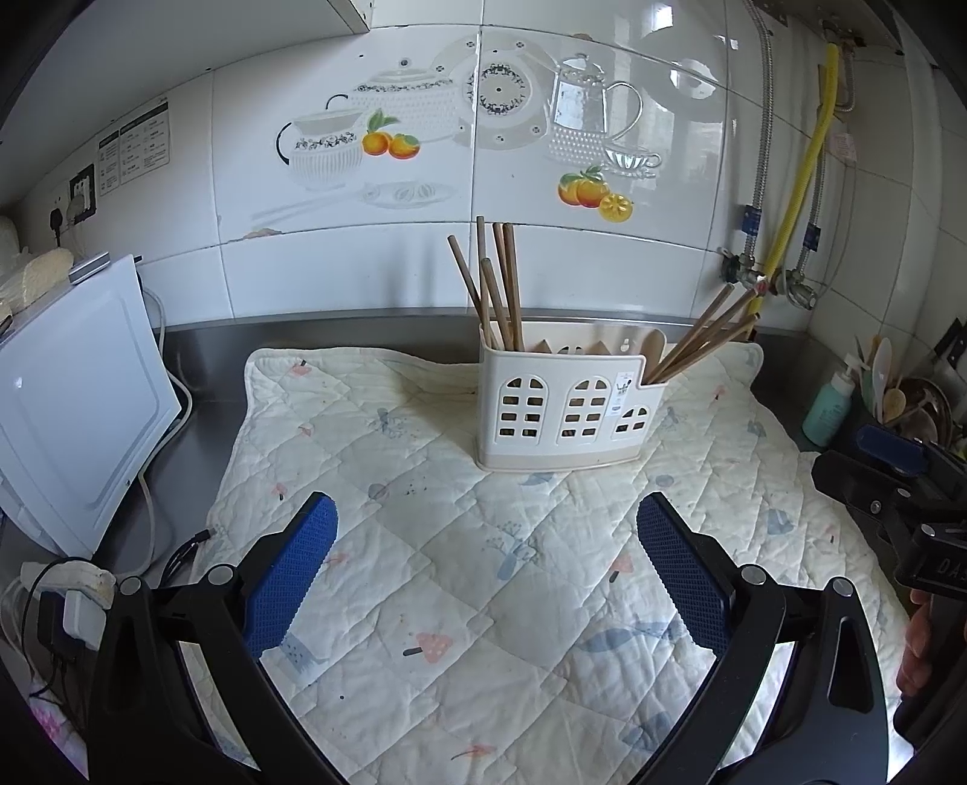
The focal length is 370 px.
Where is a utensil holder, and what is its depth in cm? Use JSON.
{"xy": [572, 407], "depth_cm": 34.3}
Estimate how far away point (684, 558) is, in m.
0.075
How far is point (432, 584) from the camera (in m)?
0.273
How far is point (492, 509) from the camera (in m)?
0.343
